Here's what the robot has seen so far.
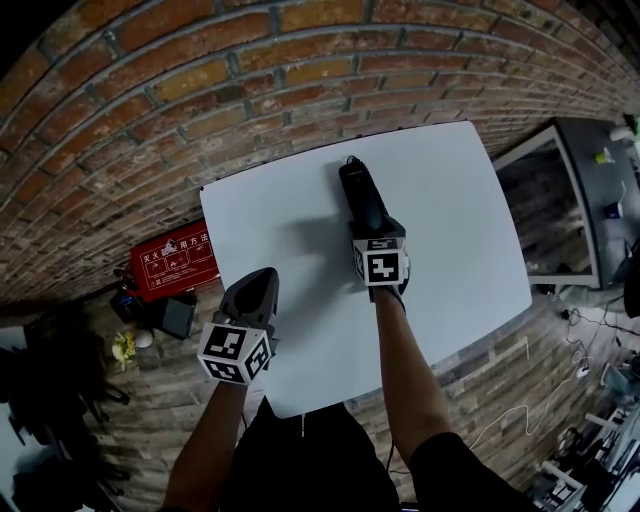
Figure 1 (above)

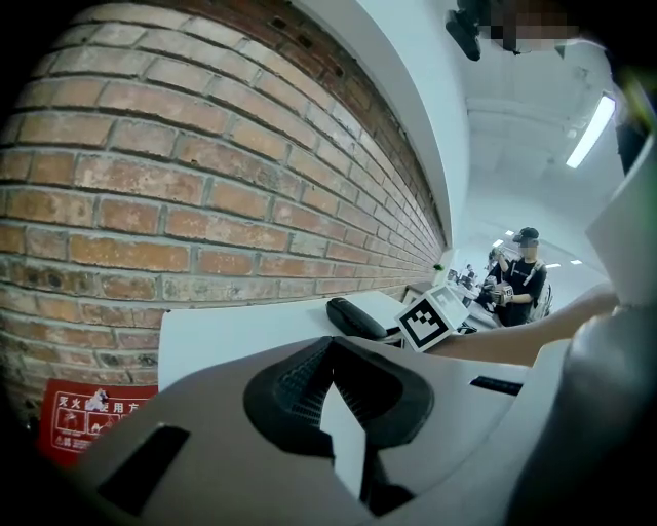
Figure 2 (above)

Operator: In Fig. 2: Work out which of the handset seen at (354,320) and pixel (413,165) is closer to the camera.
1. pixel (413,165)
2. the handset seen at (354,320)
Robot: 2.
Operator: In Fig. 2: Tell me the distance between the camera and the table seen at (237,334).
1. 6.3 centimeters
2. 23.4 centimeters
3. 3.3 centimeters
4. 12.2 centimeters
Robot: 2.
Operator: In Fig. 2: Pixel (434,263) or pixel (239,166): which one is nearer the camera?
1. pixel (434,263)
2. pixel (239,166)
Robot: 2.
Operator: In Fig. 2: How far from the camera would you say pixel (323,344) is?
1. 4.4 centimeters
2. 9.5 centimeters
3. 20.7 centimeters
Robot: 2.
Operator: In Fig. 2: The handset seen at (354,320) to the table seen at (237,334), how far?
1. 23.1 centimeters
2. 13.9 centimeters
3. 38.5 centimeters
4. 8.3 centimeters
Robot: 1.
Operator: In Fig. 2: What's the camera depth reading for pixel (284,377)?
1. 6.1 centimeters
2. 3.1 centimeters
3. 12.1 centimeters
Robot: 1.
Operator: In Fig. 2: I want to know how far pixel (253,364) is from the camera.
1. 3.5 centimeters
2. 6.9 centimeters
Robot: 2.
